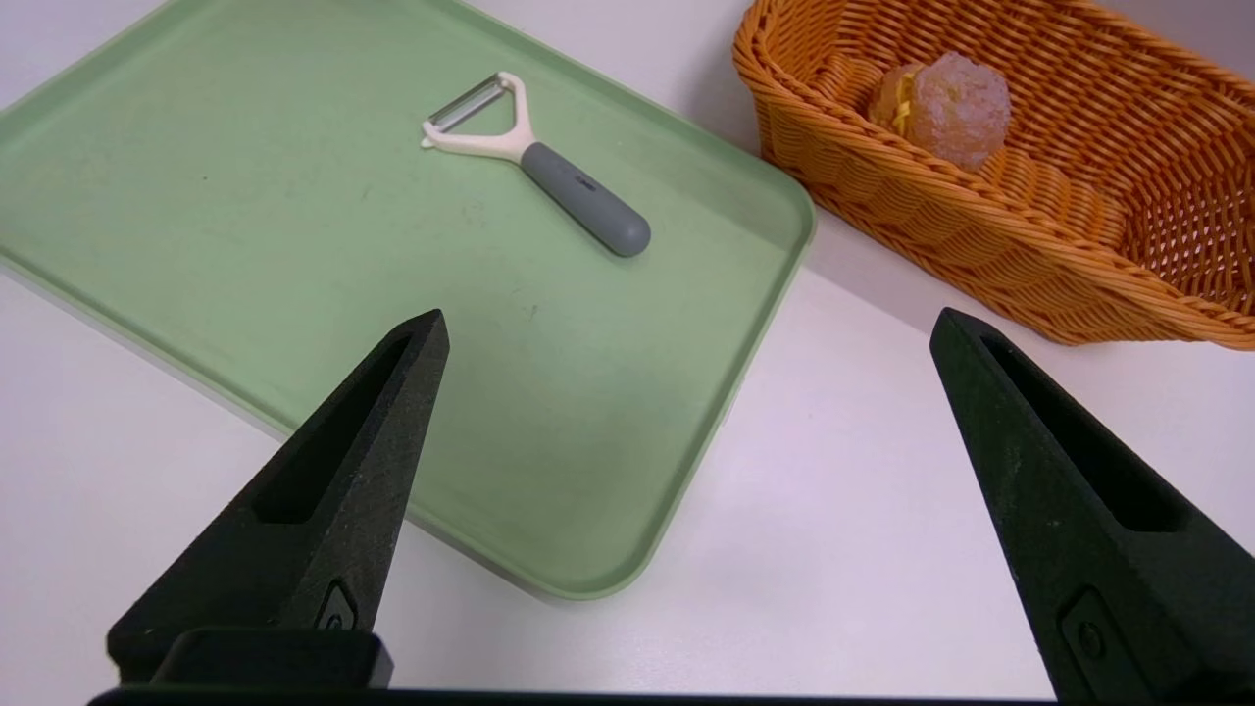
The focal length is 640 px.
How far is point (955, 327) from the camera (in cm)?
11.0
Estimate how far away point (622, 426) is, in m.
0.306
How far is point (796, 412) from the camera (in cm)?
32.6
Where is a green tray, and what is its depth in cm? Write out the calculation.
Location: (197, 246)
Edges: (71, 66), (725, 417)
Size in pixels = √((725 − 71)² + (417 − 66)²) = 742 px
True size ≈ 38.5 cm
Distance from the camera = focal length × true size / size in pixels = 640 × 38.5 / 742 = 33.2 cm
